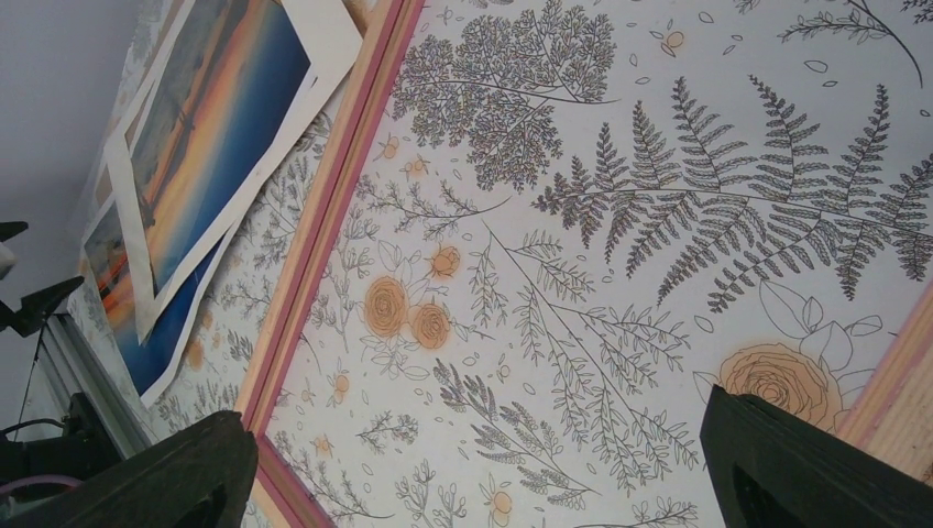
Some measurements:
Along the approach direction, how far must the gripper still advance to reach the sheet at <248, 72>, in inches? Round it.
15 in
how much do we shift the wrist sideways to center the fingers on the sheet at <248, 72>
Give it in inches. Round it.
Left: 8 in
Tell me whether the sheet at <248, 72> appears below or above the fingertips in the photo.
Above
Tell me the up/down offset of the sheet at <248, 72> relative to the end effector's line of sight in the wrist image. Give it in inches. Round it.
Up: 2 in
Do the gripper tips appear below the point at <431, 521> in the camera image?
No
